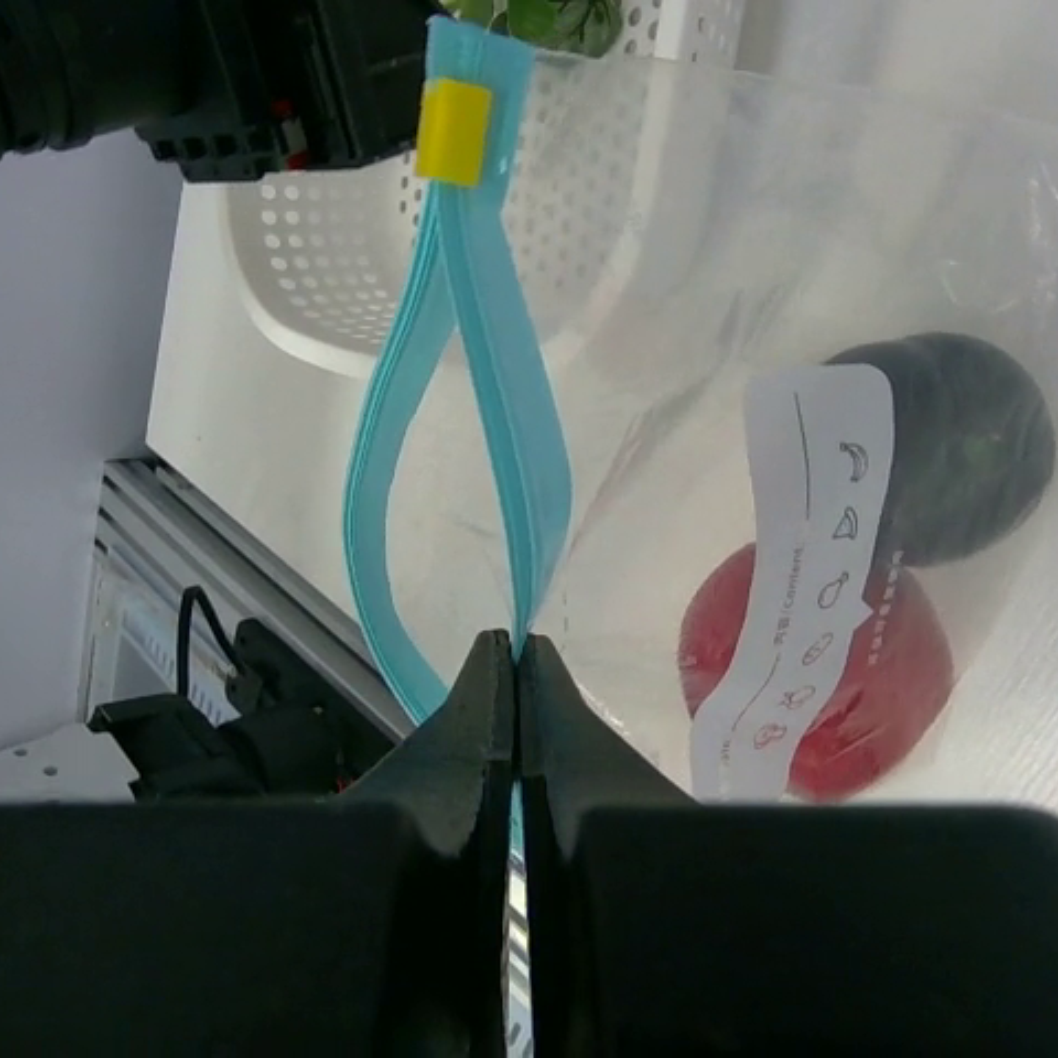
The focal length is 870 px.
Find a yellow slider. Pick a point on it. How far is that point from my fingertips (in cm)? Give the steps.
Where the fingertips would meet: at (516, 651), depth ≈ 14.9 cm
Yellow slider: at (455, 128), depth ≈ 12.4 cm
Forward = object depth - fingertip depth = 12.4 - 14.9 = -2.5 cm
Right of the fingertips ≈ -0.9 cm
Down from the fingertips ≈ -7.9 cm
Distance = sqrt(forward^2 + right^2 + down^2) = sqrt((-2.5)^2 + (-0.9)^2 + (-7.9)^2) = 8.3 cm
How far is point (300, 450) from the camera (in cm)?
53.1
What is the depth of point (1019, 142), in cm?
27.7
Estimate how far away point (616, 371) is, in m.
0.34
